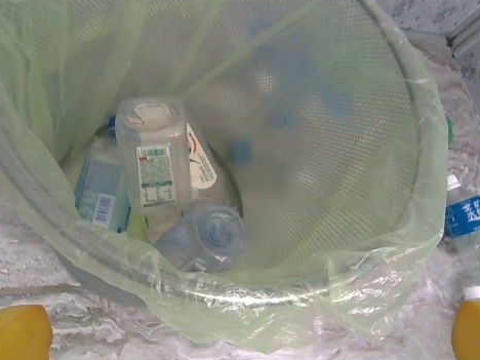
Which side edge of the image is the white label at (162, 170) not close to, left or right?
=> right
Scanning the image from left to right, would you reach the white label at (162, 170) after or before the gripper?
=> before
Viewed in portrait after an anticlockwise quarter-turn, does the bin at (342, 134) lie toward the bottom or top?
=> top
